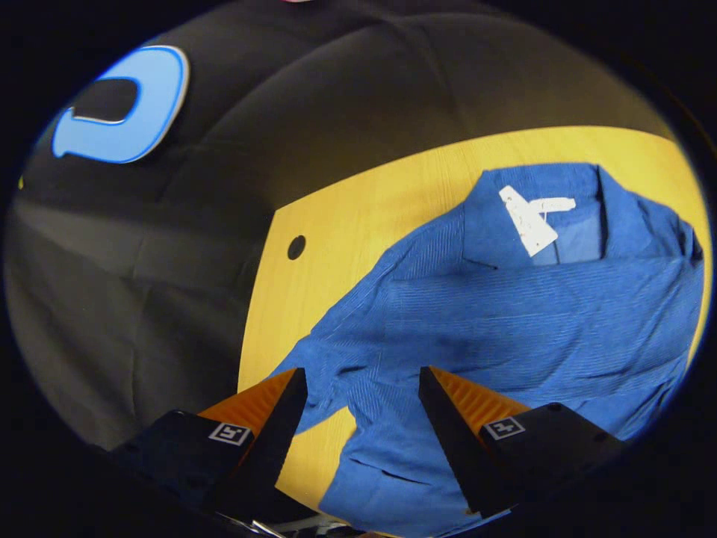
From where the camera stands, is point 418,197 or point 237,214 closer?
point 418,197

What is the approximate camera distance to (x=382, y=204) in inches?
14.14

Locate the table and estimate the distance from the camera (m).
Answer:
[331, 224], 0.417 m

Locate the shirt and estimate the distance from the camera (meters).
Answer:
[525,314], 0.179 meters

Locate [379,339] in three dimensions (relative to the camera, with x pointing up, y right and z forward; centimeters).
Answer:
(-9.5, 2.5, 27.2)

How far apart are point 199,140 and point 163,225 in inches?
13.10

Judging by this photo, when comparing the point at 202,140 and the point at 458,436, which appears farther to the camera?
the point at 202,140

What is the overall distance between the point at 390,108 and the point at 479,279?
261 millimetres

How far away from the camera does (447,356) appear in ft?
0.695

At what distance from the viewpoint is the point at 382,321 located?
0.919 feet

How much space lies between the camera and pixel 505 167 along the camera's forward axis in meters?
0.248

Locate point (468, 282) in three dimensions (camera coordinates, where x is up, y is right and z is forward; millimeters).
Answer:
(-15, 113, 227)

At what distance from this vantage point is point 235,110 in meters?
0.213

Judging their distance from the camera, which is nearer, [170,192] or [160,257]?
[170,192]

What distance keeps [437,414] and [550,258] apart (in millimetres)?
195

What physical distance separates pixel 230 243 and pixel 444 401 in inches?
27.55

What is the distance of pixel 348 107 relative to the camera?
240 millimetres

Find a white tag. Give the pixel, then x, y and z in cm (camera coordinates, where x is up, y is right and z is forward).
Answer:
[529, 217], at (6.4, 18.5, 20.4)

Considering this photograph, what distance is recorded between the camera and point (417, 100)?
0.725 feet

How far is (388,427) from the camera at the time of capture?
21.9 centimetres
